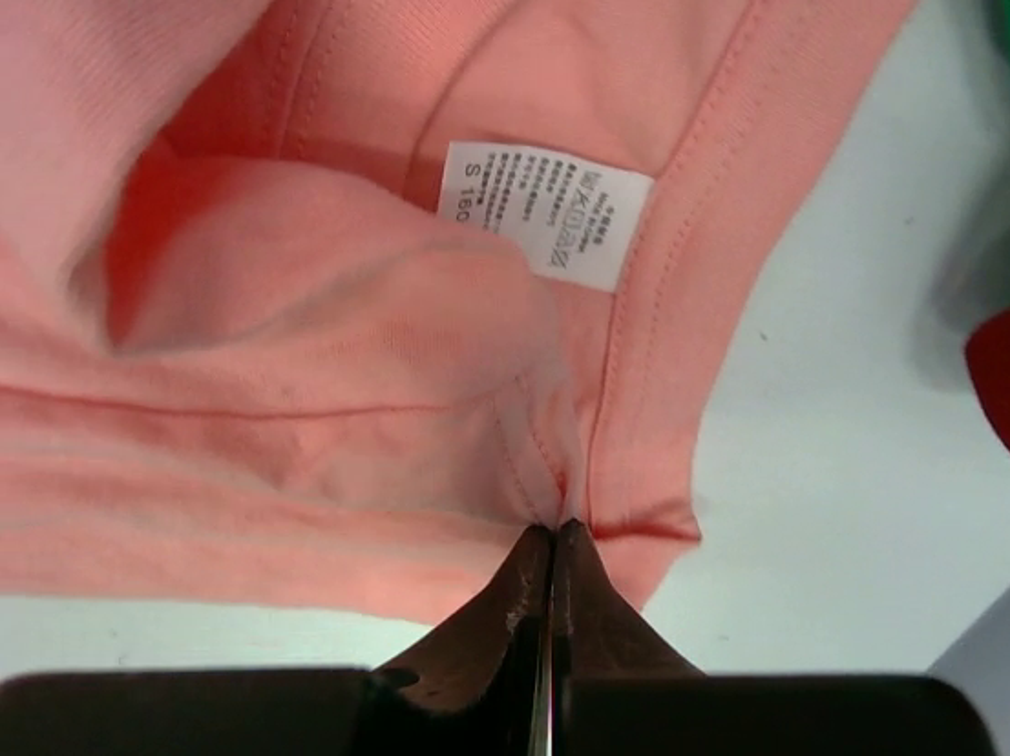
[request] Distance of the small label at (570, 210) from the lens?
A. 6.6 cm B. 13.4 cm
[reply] B
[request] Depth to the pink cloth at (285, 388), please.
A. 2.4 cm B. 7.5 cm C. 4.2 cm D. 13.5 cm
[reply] D
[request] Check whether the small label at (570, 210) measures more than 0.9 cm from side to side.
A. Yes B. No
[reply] A
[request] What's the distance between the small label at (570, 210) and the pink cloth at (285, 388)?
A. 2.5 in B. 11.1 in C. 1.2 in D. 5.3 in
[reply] A
